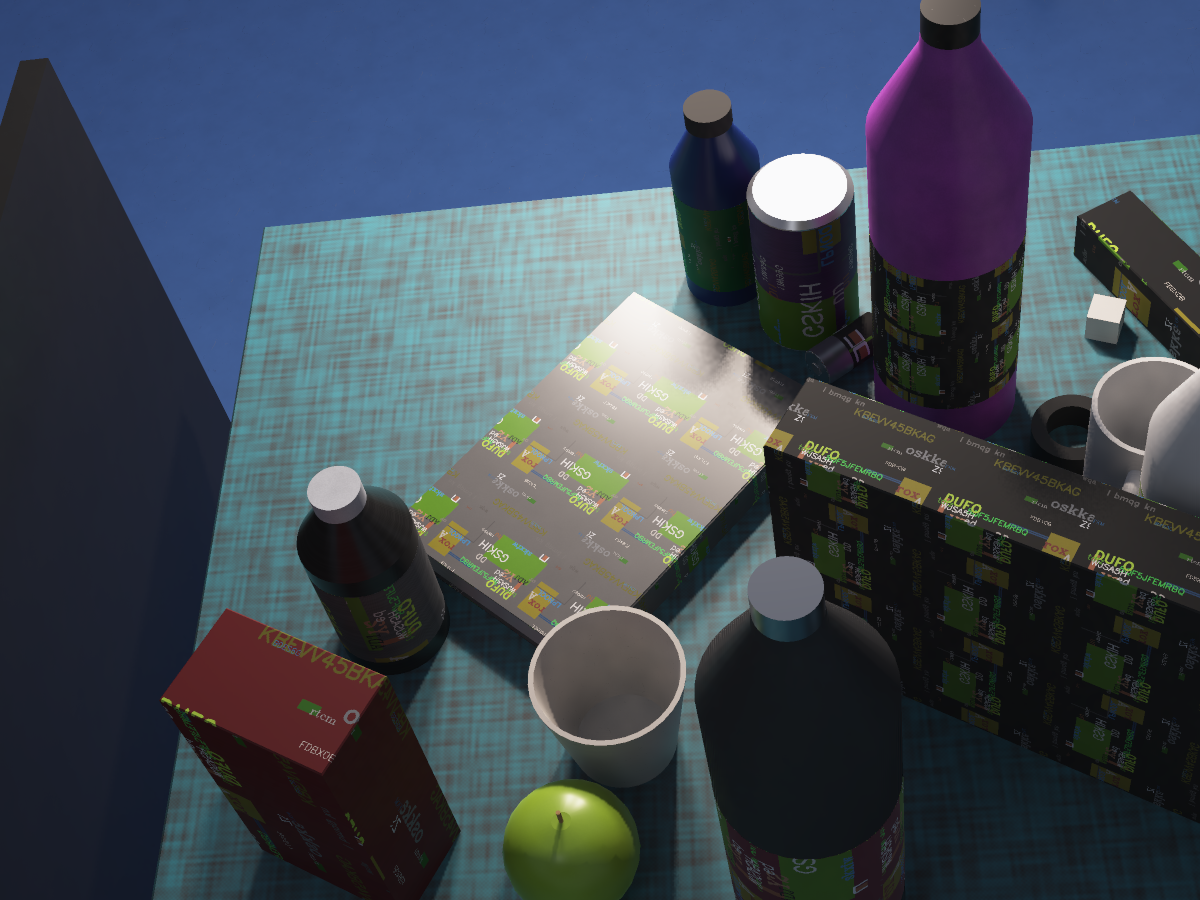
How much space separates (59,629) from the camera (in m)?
1.150

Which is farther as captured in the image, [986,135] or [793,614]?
[986,135]

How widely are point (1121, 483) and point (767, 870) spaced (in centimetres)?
32.6

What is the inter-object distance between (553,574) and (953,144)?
34.5 centimetres

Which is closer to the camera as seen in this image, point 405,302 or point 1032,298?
point 1032,298

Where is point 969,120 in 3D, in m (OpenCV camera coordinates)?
(0.189, -0.169, 0.912)

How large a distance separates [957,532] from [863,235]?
16.49 inches

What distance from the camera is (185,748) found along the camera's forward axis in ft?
3.468

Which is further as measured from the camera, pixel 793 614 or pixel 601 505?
pixel 601 505

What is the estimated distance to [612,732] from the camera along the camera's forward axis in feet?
3.340

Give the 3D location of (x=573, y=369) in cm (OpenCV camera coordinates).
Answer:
(-1.7, -5.2, 115.8)

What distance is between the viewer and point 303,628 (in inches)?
43.18

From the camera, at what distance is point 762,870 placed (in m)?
0.821

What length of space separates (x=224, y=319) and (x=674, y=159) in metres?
1.479

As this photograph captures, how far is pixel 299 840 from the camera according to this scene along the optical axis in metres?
0.950

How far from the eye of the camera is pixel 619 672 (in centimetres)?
101.9

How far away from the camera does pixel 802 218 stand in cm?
107.7
